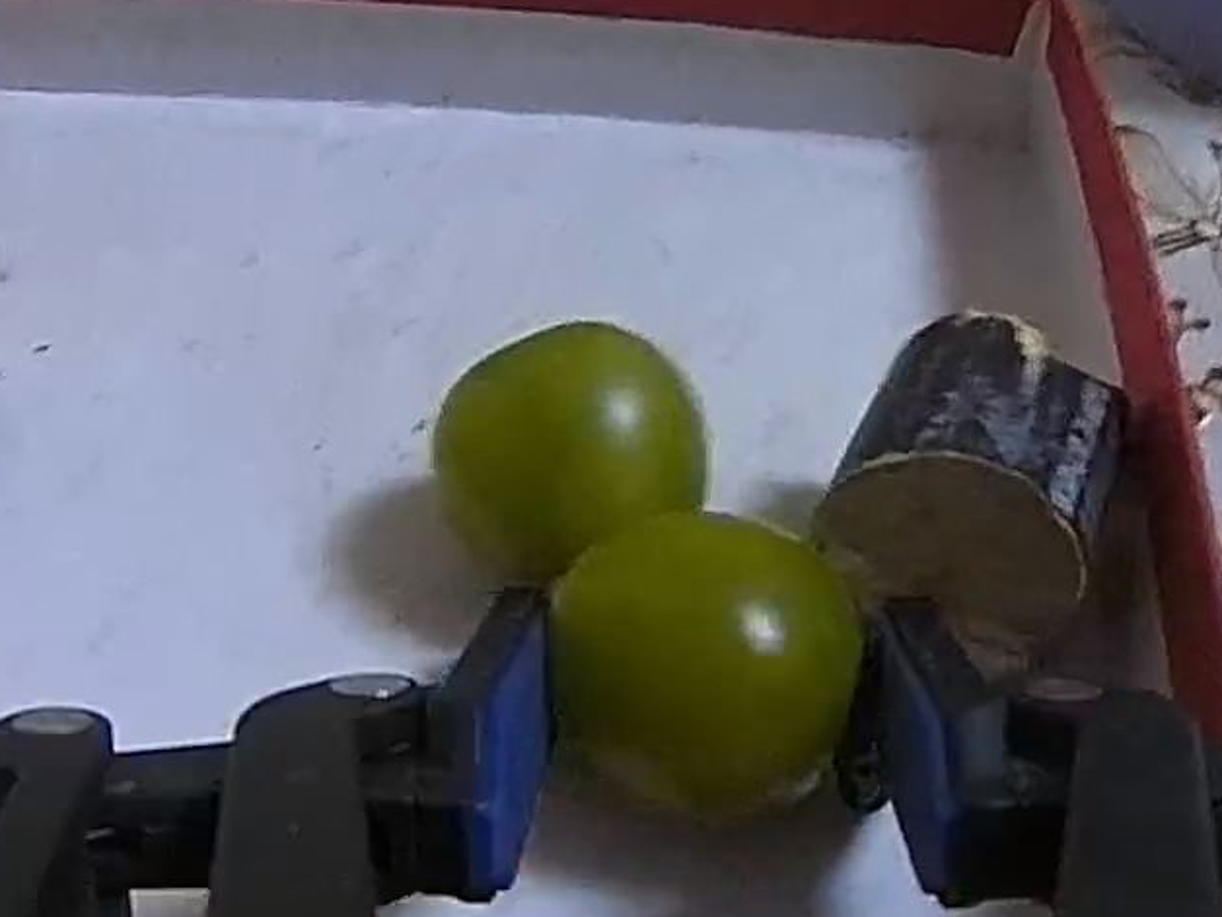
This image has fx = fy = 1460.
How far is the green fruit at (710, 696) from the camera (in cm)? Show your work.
True size ≈ 2.9 cm
Edge pixels: (710, 513), (710, 818)
Apparent size = 818 − 513 = 305 px
Depth = focal length × true size ÷ apparent size = 1460 × 2.9 ÷ 305 = 13.9 cm
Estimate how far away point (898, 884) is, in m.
0.152
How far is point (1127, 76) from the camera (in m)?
0.308
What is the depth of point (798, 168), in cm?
26.4
